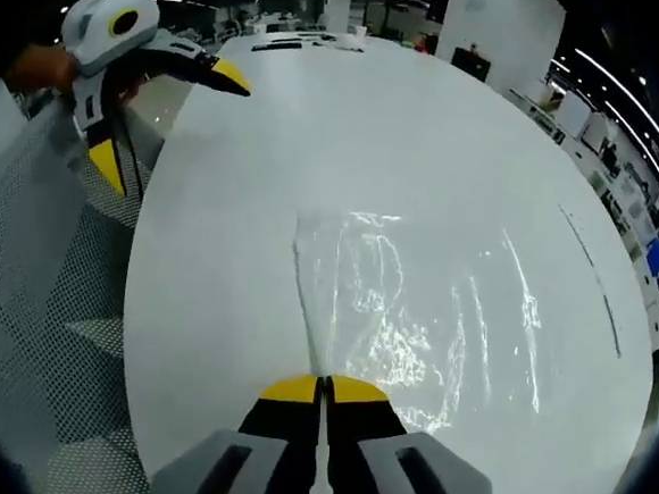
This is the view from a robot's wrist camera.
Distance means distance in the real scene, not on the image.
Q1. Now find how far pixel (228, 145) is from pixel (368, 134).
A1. about 0.159 m

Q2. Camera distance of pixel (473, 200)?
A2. about 0.220 m

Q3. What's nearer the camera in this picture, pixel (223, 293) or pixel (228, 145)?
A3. pixel (223, 293)

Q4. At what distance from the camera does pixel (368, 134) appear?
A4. about 0.260 m

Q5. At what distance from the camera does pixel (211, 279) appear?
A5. about 0.144 m

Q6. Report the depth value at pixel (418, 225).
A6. about 0.189 m

